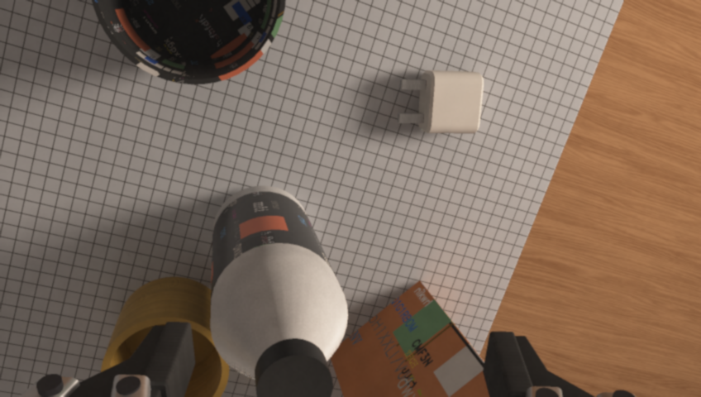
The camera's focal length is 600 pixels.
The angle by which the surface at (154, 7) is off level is 0°.
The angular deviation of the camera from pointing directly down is 20°.
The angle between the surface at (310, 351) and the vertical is 0°.
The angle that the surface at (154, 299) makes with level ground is 89°.
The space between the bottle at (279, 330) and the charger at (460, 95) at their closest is 9 centimeters.
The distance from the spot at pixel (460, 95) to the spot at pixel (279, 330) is 21 centimeters.
